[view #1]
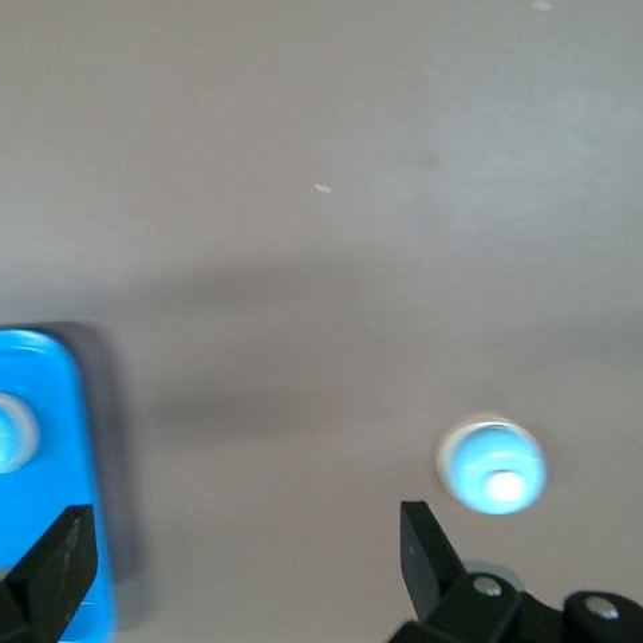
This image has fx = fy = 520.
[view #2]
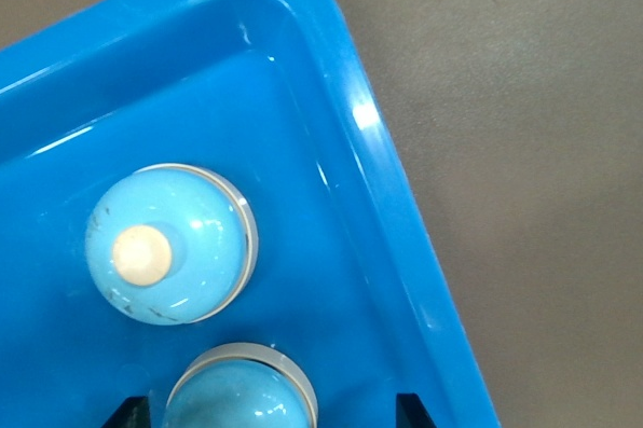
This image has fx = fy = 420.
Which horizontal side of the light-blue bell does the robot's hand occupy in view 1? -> left
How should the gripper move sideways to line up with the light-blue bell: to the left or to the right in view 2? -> left
